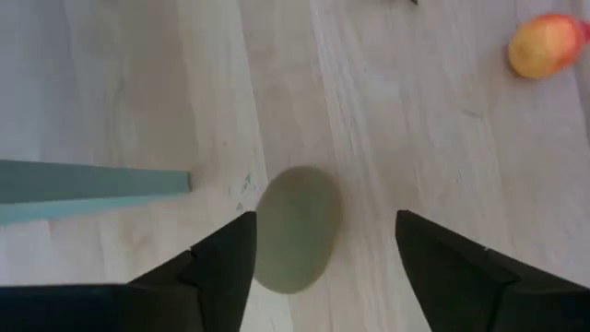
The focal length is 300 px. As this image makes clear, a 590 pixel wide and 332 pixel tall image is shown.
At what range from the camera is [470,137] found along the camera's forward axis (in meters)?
0.176

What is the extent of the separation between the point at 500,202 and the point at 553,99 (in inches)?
2.56

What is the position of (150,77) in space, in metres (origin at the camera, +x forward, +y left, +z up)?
(0.218, 0.108, 0.067)

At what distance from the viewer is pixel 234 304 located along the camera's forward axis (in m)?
0.080

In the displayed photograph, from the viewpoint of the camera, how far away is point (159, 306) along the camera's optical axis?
4.6 cm

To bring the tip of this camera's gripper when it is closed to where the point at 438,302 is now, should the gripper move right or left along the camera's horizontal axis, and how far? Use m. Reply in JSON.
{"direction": "right", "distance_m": 0.028}

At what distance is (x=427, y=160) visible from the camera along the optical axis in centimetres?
18.1

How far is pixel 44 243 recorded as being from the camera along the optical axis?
0.778 feet

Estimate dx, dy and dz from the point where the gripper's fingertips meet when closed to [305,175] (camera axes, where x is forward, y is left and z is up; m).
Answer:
(0.057, 0.006, 0.015)

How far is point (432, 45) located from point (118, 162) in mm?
232

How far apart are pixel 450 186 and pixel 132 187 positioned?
17.9 cm

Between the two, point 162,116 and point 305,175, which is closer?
point 305,175

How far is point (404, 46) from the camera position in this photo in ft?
0.599

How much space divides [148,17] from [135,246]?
0.559ft

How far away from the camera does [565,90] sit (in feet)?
0.544

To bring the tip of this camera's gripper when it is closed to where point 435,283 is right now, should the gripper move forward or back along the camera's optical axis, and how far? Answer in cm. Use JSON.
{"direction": "back", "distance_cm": 2.9}

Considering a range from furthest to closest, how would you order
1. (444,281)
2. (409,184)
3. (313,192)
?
(409,184), (313,192), (444,281)

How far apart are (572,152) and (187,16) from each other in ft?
0.844

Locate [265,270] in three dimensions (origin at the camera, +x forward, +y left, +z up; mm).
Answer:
(150, 16, -51)

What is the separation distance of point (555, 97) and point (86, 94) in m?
0.315

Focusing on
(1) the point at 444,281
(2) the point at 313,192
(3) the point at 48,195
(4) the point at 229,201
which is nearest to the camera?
(1) the point at 444,281

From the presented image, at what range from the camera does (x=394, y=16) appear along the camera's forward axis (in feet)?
0.603

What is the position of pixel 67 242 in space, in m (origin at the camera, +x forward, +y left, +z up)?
(0.233, 0.181, -0.058)

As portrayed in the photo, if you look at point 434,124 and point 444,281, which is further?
point 434,124

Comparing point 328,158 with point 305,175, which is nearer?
point 305,175

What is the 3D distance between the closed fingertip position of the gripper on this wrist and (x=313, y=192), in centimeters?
5.3

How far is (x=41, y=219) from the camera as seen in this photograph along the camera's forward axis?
237 millimetres
